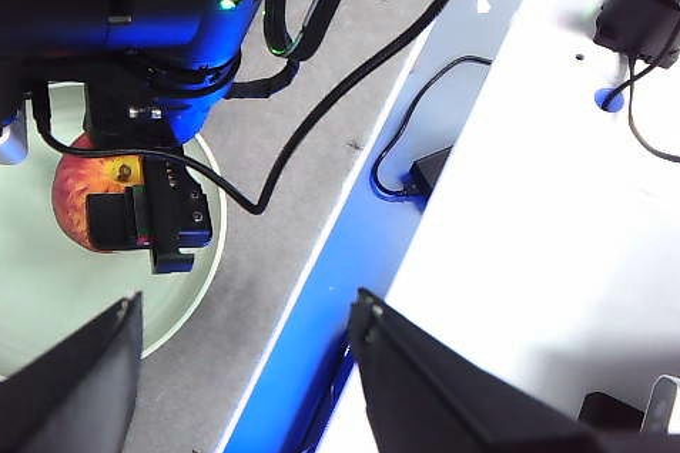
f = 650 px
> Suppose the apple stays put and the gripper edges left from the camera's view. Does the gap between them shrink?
yes
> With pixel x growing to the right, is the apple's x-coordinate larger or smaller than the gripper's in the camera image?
smaller
